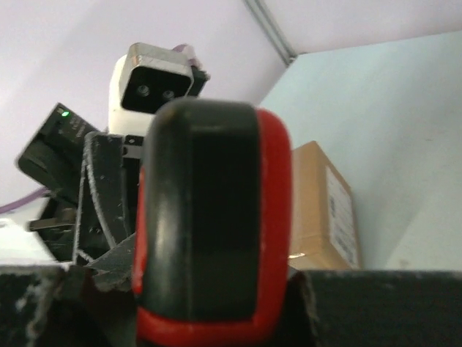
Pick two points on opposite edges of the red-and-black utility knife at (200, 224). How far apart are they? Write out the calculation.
Actual size ≈ 2.6 cm
Edges: (136, 220), (290, 231)
Size in the image = √((290 − 136)² + (231 − 220)²) = 154 px
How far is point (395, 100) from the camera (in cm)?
54.9
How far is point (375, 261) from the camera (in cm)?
40.8
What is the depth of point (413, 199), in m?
0.423
